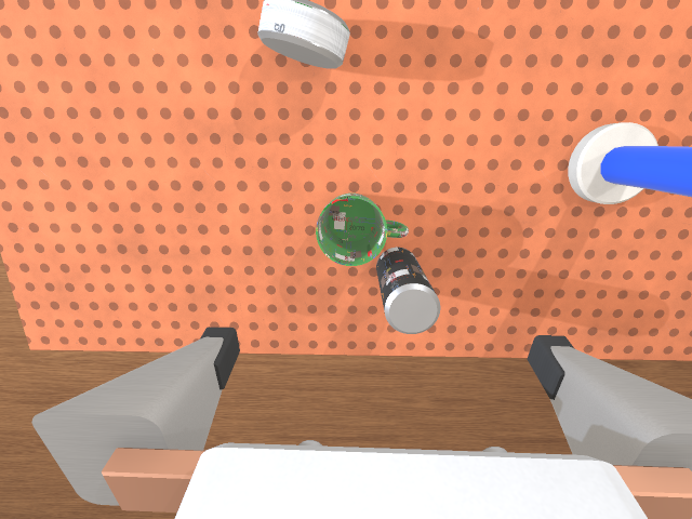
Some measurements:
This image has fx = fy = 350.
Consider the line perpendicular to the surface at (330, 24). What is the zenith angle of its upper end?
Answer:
About 39°.
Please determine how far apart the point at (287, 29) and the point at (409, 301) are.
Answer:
About 26.4 centimeters.
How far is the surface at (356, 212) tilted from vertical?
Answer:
About 90°.
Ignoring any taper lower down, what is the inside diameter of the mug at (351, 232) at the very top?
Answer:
About 7.1 centimeters.
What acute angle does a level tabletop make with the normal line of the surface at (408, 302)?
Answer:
About 90°.
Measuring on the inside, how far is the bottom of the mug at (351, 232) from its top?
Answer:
About 7.4 centimeters.
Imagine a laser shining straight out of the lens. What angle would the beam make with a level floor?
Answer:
About 72°.
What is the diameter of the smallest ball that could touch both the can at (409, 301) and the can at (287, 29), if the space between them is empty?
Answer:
About 20.9 centimeters.
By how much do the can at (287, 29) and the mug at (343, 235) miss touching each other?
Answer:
About 12.6 centimeters.
